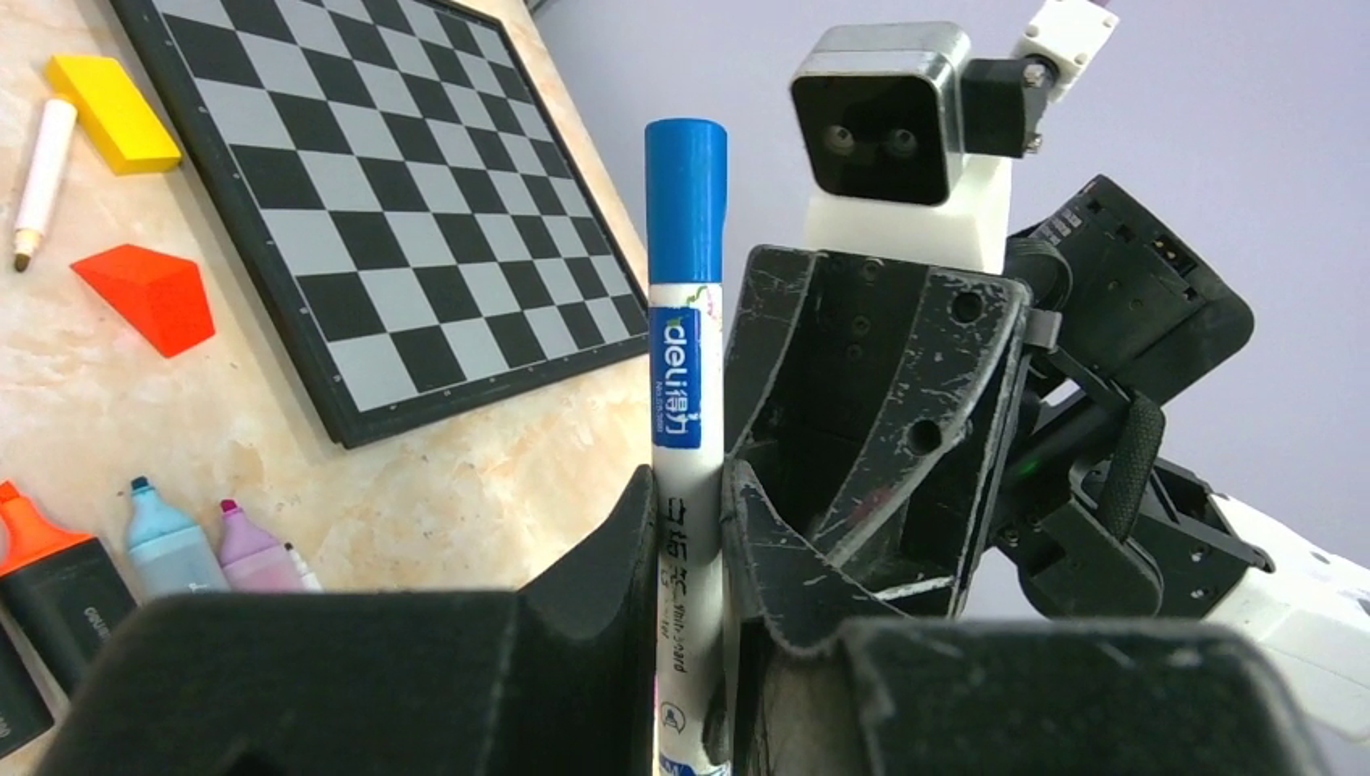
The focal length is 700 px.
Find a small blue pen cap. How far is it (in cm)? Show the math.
Pixel: (687, 141)
Edge pixels: (685, 118), (685, 282)
Size in pixels = 282 - 118 = 164 px
Real size ≈ 2.9 cm
Distance = focal length × real size / size in pixels = 700 × 2.9 / 164 = 12.4 cm
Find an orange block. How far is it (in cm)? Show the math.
Pixel: (144, 282)
Edge pixels: (125, 317), (181, 259)
Size in pixels = √((181 - 125)² + (317 - 259)²) = 81 px
Real size ≈ 3.1 cm
Distance = focal length × real size / size in pixels = 700 × 3.1 / 81 = 26.8 cm
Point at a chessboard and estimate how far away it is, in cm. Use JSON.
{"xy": [440, 274], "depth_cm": 40.5}
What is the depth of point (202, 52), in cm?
33.9
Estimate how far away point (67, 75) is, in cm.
29.2
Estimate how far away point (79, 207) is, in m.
0.283
